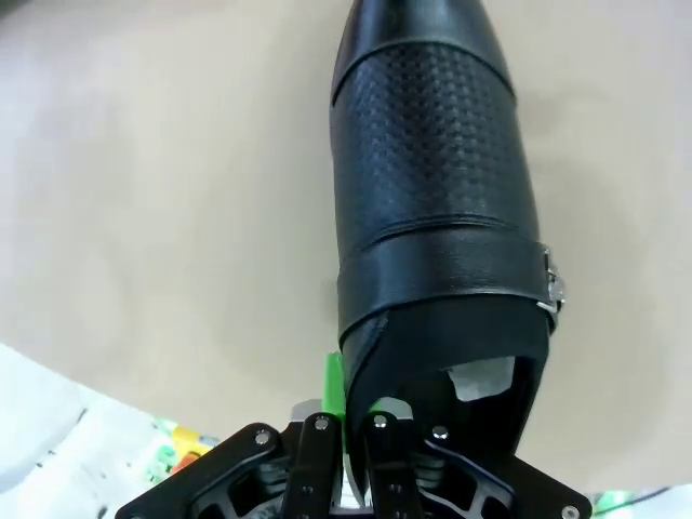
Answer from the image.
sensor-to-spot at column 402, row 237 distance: 11 centimetres
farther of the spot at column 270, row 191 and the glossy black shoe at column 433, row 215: The spot at column 270, row 191
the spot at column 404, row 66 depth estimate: 12 centimetres
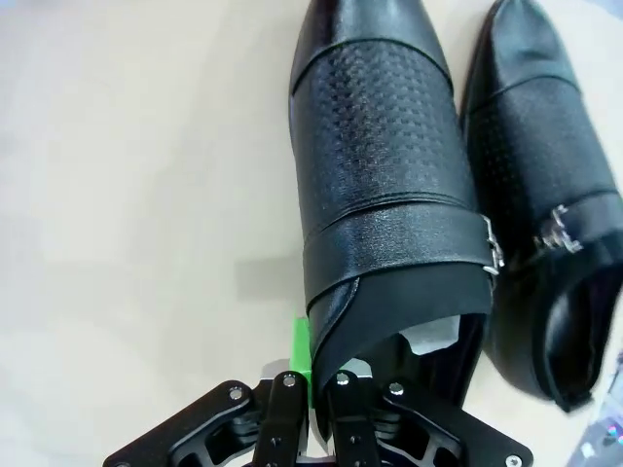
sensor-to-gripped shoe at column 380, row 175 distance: 11 centimetres
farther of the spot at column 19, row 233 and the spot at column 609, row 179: The spot at column 19, row 233
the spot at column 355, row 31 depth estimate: 13 centimetres
